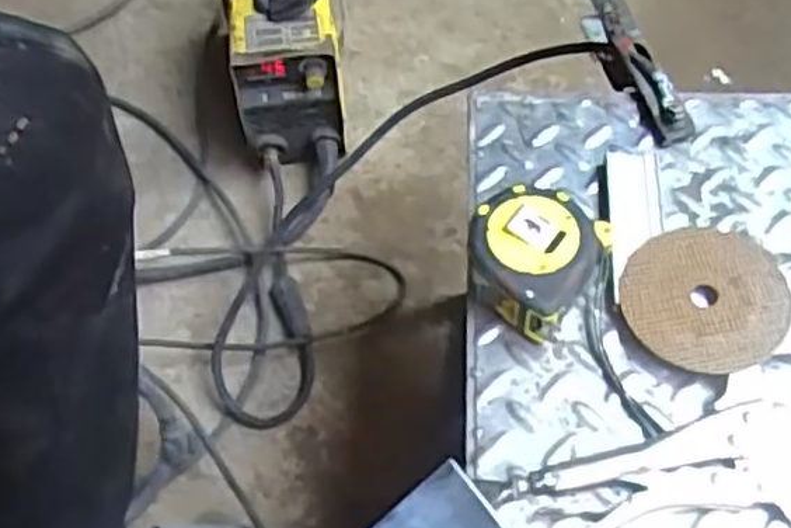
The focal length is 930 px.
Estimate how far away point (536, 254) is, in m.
0.54
